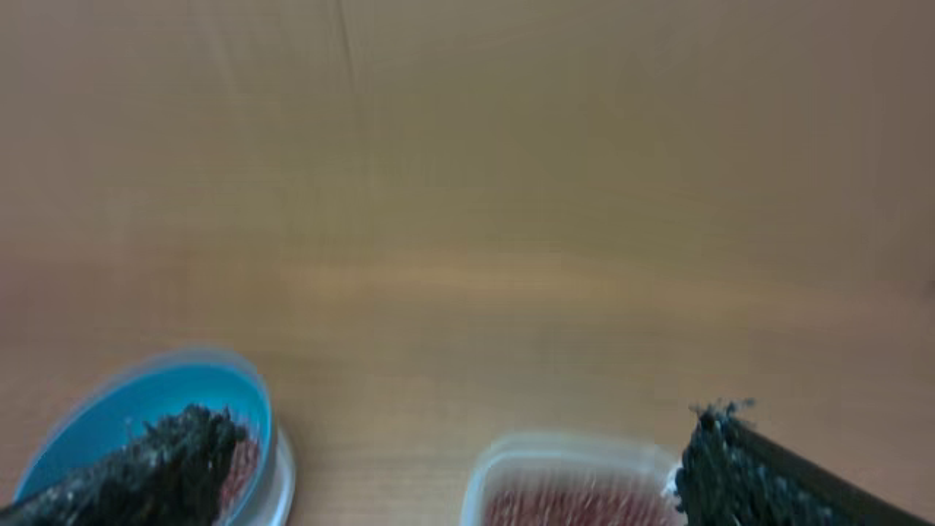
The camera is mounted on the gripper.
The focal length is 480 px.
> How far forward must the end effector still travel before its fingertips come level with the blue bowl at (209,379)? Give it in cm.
Roughly 24.8 centimeters ahead of the tips.
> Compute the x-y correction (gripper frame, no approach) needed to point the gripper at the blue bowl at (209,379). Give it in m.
Move the gripper 0.217 meters left and 0.186 meters down.
